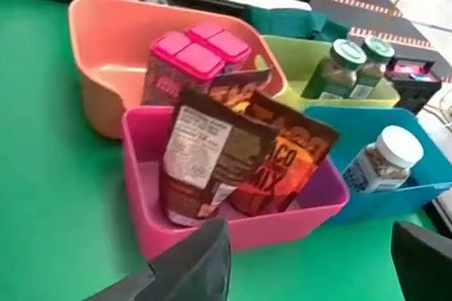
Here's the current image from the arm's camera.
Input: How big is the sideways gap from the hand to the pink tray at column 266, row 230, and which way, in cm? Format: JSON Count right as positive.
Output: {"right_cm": -2.4}
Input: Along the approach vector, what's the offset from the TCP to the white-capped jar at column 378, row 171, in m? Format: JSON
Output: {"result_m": 0.248}
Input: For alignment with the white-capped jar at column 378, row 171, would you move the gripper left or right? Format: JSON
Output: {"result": "right"}
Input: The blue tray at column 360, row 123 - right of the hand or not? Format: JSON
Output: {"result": true}
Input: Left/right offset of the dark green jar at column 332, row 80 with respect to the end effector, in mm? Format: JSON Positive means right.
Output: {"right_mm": 53}
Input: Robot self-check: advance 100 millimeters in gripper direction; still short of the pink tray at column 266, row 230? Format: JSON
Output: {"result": true}
